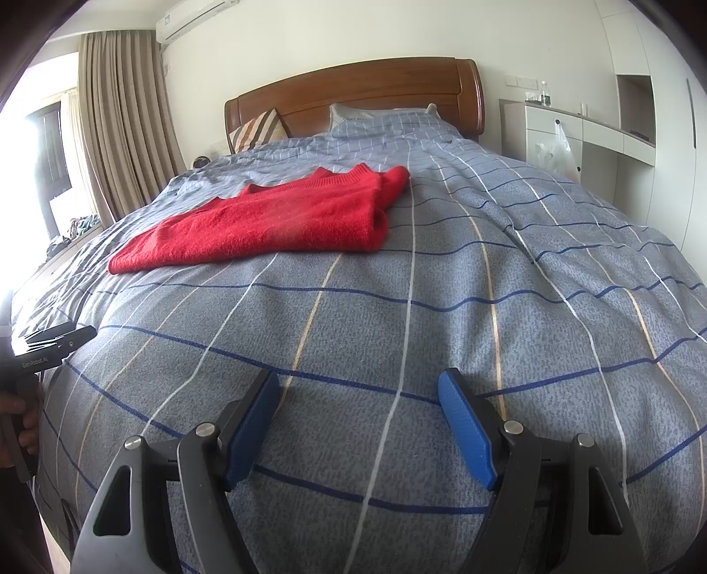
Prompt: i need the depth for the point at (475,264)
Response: 14.9 cm

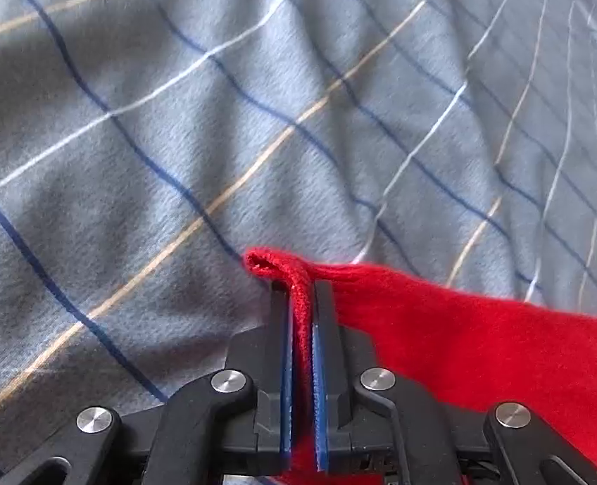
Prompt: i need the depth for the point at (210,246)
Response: 13.4 cm

